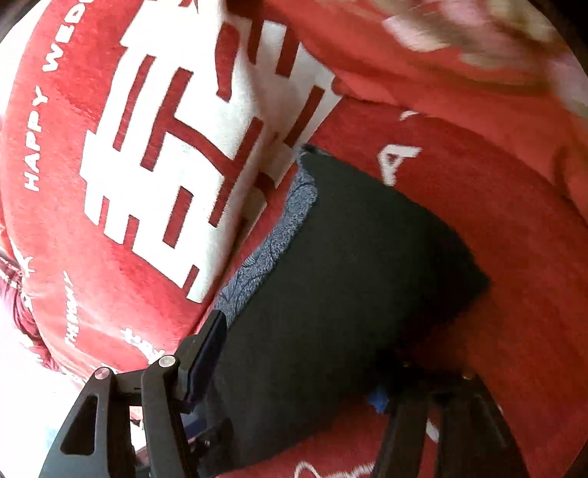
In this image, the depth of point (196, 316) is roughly 31.7 cm.
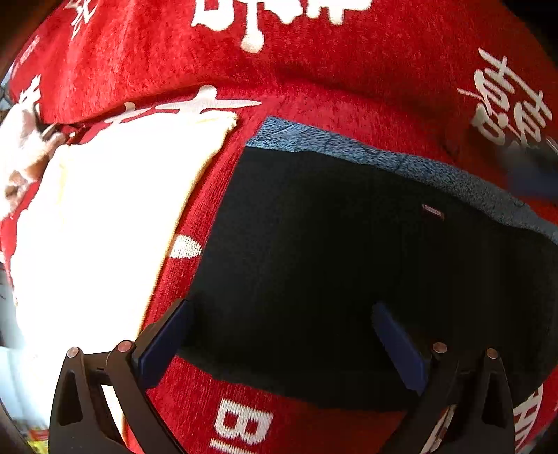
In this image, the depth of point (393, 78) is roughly 16.8 cm.
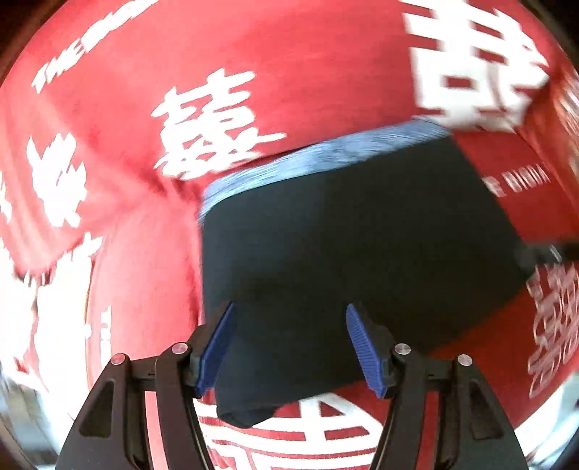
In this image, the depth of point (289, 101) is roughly 20.7 cm.
